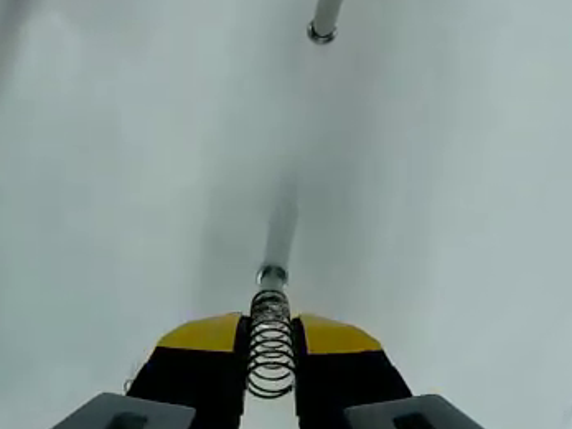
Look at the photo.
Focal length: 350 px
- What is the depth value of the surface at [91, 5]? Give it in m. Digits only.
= 0.175
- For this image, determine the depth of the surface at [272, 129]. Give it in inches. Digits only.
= 7.2
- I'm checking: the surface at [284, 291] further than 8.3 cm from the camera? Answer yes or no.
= yes
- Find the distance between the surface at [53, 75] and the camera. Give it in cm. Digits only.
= 17.7
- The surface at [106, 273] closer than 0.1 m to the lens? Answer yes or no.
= no
